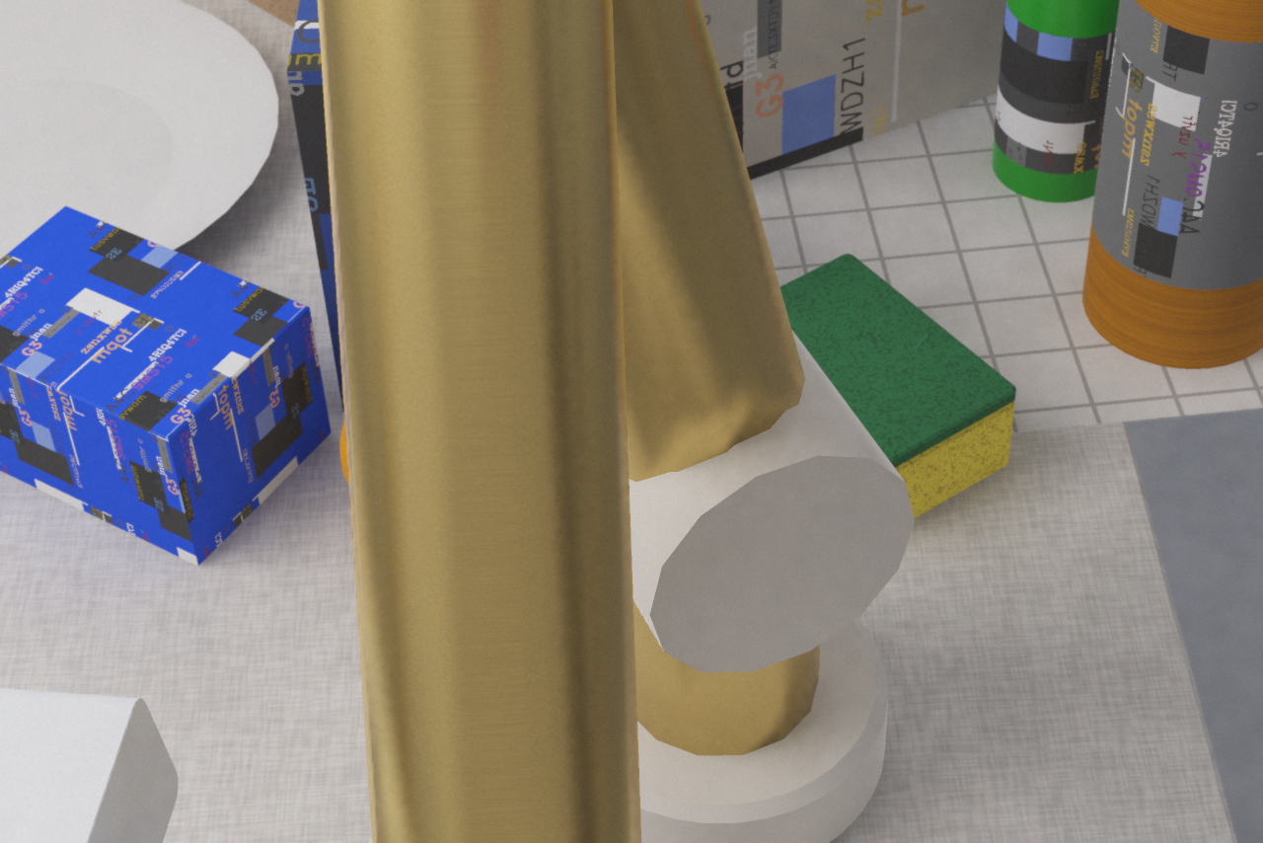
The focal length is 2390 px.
> Which is further into the scene, pixel [628, 215] or pixel [1136, 11]?
Pixel [1136, 11].
> Which is further into the scene, the box at [151, 383] or pixel [1101, 111]?
Pixel [1101, 111].
> Which is further into the scene, pixel [330, 268] or pixel [972, 108]?
Pixel [972, 108].
> Depth to pixel [1079, 38], please.
Approximately 92.3 cm.
